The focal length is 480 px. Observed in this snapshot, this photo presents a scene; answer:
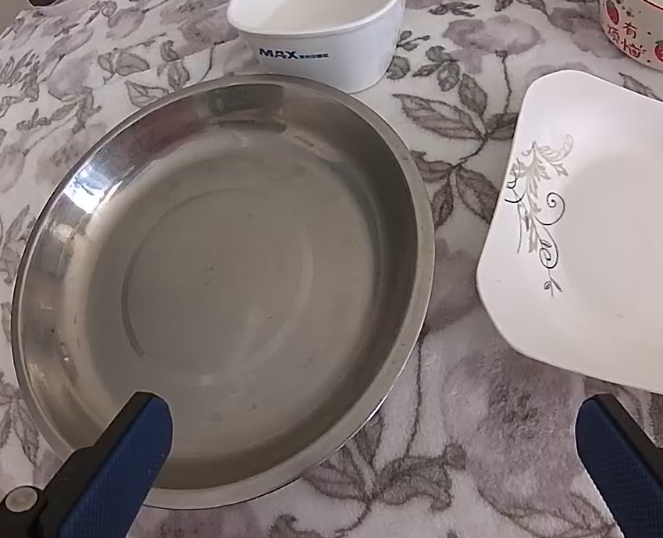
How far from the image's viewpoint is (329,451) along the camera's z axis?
0.560 ft

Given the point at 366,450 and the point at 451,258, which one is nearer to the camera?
the point at 366,450

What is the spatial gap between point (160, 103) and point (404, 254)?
184 mm

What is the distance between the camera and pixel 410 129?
26.9 cm

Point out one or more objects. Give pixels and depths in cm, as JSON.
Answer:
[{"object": "steel plate", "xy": [225, 286], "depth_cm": 24.9}, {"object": "white MAX bowl", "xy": [322, 12], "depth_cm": 32.6}]

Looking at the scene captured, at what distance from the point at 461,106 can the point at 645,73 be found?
0.14 m

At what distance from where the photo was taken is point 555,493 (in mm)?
171

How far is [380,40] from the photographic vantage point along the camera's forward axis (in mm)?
255

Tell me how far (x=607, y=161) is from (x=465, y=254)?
10.0 cm

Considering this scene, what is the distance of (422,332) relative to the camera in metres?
0.22

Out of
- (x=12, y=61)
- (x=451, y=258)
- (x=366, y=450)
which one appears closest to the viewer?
(x=366, y=450)

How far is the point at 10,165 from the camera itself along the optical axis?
348mm

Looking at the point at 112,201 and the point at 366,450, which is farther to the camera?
the point at 112,201

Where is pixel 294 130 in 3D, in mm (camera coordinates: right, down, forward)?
(-23, -81, 273)

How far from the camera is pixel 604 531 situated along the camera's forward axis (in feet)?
0.52

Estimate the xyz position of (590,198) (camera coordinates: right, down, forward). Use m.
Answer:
(0.134, -0.036, 0.221)

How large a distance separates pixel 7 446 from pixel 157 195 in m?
0.19

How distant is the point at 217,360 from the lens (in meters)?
0.23
